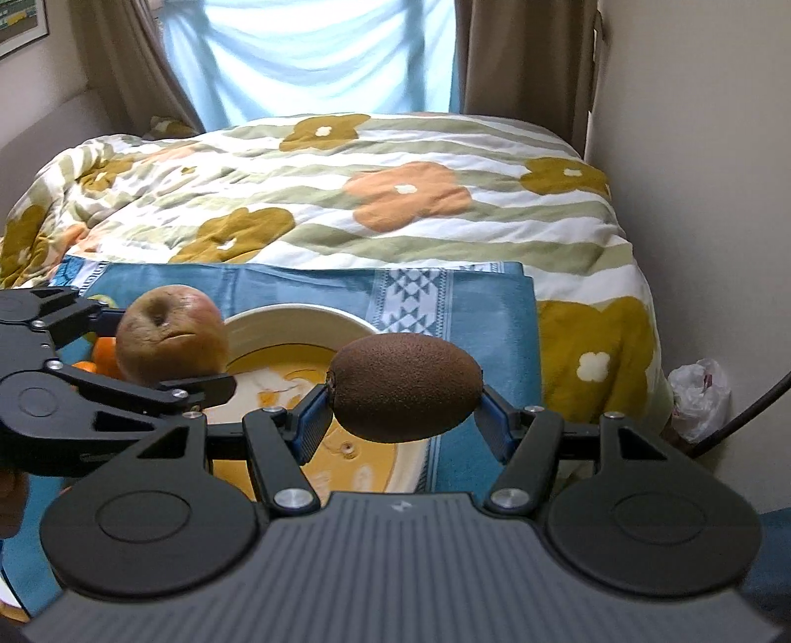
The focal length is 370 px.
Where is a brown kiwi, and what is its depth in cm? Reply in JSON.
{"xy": [396, 387], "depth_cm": 12.4}
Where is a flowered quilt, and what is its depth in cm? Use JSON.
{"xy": [344, 190], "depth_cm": 80.2}
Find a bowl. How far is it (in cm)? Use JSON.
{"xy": [284, 346], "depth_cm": 28.0}
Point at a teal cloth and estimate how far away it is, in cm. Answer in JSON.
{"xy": [482, 309], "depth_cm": 30.1}
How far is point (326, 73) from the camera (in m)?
1.278
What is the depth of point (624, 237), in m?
0.645
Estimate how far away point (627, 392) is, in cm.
44.3
